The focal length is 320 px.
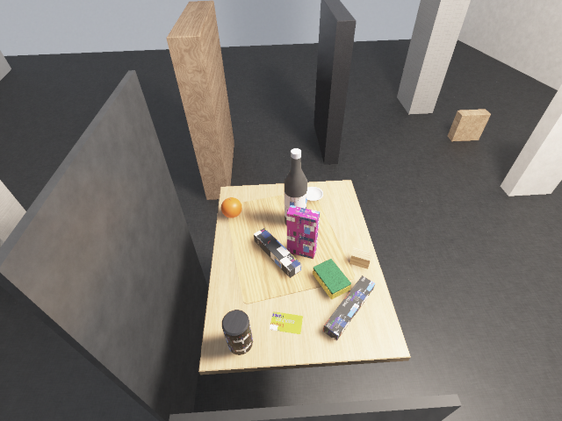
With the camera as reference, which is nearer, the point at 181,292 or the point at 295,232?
the point at 295,232

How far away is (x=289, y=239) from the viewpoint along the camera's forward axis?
1006 millimetres

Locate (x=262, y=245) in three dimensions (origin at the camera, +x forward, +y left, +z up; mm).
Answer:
(1049, 62, -114)

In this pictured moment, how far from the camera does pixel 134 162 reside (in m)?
0.937

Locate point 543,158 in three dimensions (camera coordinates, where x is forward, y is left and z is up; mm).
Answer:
(2108, -1735, 345)

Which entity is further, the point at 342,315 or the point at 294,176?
the point at 294,176

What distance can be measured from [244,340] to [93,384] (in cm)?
117.4

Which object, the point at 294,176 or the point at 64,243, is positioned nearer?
the point at 64,243

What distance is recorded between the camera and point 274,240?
1.042m

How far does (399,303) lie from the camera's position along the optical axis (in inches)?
68.92

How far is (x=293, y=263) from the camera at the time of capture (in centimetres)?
97.6

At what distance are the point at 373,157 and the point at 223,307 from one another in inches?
85.23

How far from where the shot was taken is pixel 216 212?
89.97 inches

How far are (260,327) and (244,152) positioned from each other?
2.130 m

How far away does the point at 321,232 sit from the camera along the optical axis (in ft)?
3.650

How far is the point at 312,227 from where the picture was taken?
0.930m

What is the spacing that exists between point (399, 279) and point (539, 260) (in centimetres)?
88.4
